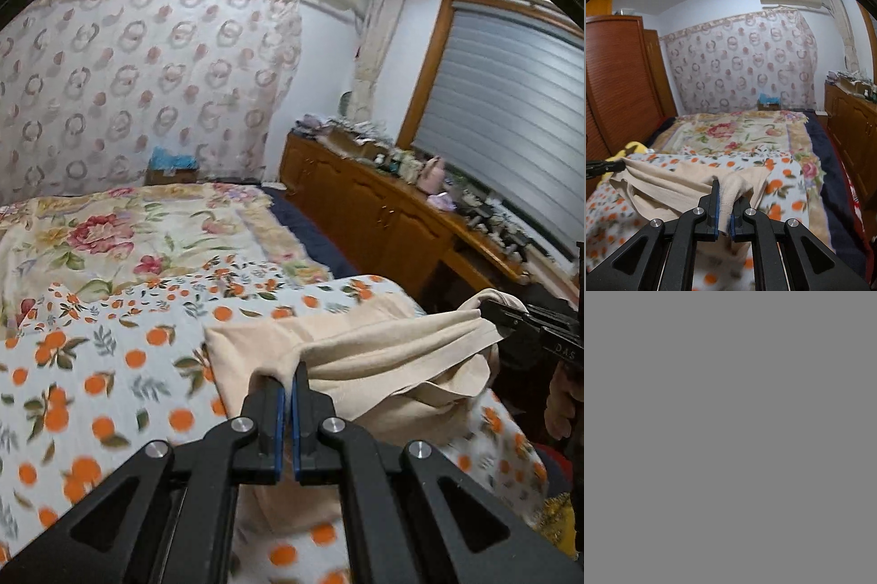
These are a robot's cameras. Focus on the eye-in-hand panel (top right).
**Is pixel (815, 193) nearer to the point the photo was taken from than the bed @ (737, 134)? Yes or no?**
Yes.

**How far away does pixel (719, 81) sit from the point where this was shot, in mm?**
I'd say 1946mm.

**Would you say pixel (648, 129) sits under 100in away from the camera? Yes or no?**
Yes.

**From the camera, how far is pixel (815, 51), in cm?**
The camera is 132.8cm from pixel (815, 51).

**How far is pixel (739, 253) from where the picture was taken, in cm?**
It's about 16.8cm away.

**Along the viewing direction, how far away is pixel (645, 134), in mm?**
It's about 1124mm away.

